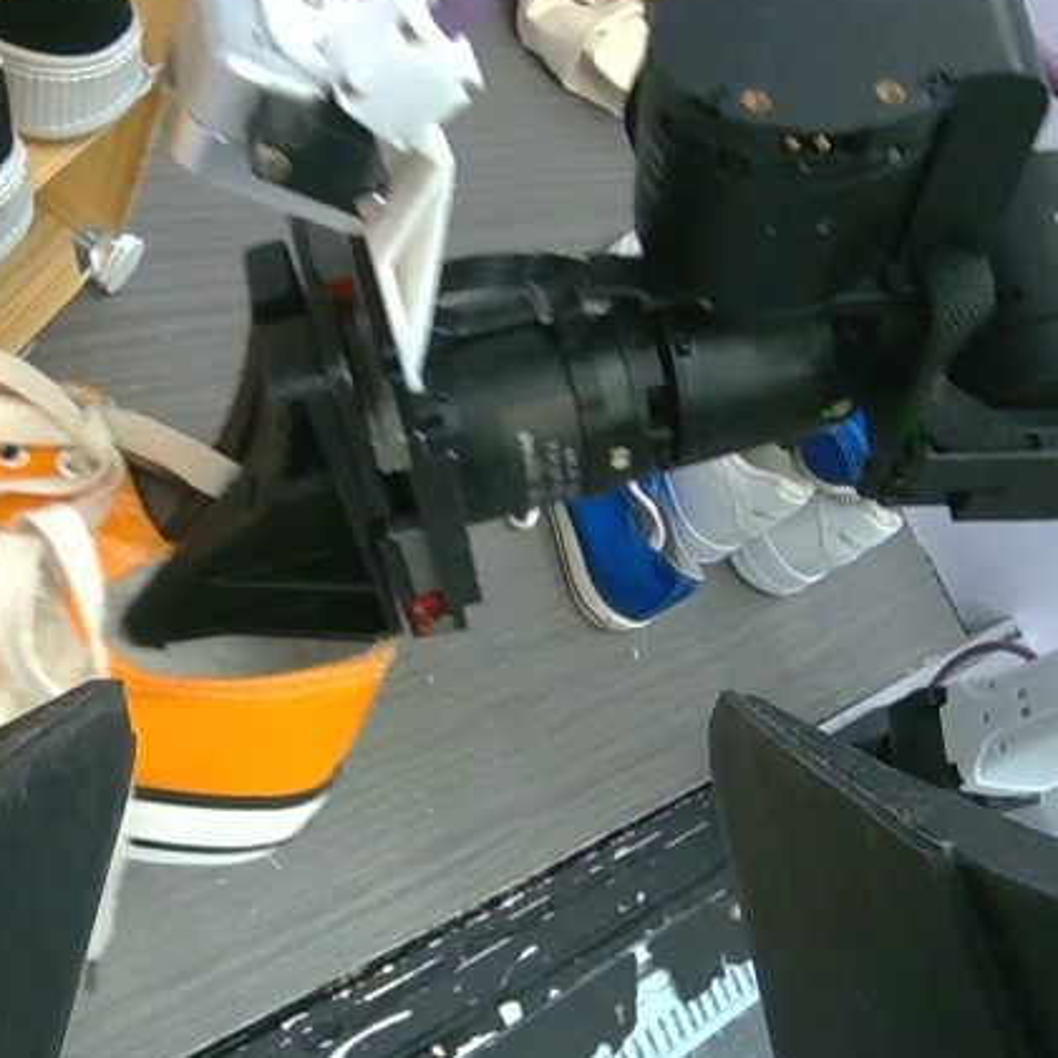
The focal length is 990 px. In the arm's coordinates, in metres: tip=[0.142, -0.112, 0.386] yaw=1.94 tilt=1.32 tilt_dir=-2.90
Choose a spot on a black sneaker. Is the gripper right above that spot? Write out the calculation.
Black sneaker: pixel (66, 34)
Spot straight below the gripper: (195, 838)
Gap right in the image: about -0.075 m
Gap up in the image: about 0.303 m
Image right, in the arm's axes = (cos(yaw), sin(yaw)) = (cos(1.94), sin(1.94)) = (-0.361, 0.933)
Image up, in the arm's axes = (-sin(yaw), cos(yaw)) = (-0.933, -0.361)
Move = gap right * image right + gap up * image up = -0.075 * (-0.361, 0.933) + 0.303 * (-0.933, -0.361) = (-0.256, -0.179) m
Target = tip + move = (0.142, -0.112) + (-0.256, -0.179) = (-0.114, -0.291) m
Length of the move = sqrt((-0.256)^2 + (-0.179)^2) = 0.312 m
Lined up (within 0.02 m)? 0.312 >= 0.02, so no
